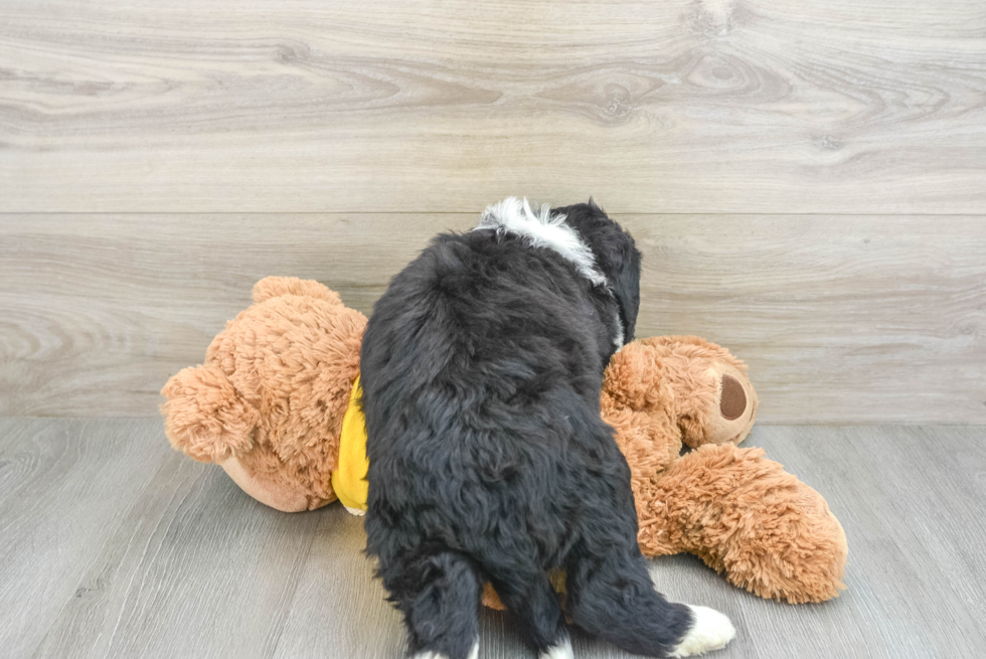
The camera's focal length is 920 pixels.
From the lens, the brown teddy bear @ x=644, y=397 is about 26.7in away.
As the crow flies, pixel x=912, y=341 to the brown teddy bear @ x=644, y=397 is 10.2in.
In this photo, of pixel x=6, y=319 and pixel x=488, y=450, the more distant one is pixel x=6, y=319.
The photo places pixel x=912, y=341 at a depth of 30.3in.
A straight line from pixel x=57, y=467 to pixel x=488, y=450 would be 16.6in long.
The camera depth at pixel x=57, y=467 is 29.7in.
